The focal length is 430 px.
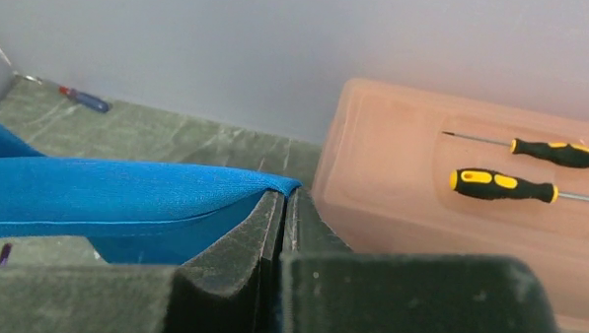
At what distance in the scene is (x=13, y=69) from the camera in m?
0.821

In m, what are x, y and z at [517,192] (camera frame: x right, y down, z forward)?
(0.221, 0.026, 0.419)

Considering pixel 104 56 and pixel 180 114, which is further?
pixel 180 114

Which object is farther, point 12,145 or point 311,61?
point 311,61

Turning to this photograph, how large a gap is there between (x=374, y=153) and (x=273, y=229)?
37.0 centimetres

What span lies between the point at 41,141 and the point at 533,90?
2.480 ft

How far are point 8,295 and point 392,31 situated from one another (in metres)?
0.501

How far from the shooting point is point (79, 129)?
29.49 inches

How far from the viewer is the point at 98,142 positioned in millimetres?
735

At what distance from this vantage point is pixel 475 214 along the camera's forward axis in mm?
424

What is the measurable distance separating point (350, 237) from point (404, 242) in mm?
59

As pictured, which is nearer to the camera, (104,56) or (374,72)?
(374,72)

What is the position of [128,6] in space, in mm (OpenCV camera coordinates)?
(-230, -223, 586)

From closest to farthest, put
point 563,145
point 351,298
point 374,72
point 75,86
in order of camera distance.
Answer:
point 351,298 < point 563,145 < point 374,72 < point 75,86

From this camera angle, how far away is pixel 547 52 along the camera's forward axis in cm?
44.7

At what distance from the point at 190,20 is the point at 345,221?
1.128 feet

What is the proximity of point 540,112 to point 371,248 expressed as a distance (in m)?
0.273

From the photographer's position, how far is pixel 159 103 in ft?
2.501

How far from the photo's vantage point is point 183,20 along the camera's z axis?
0.577 meters

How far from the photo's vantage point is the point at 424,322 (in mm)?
31

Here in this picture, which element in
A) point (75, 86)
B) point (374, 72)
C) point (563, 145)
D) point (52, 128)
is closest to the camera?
point (563, 145)

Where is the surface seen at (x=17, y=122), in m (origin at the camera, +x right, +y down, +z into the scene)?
(-0.487, -0.078, 0.758)

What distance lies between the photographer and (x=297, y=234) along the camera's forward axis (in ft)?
0.316
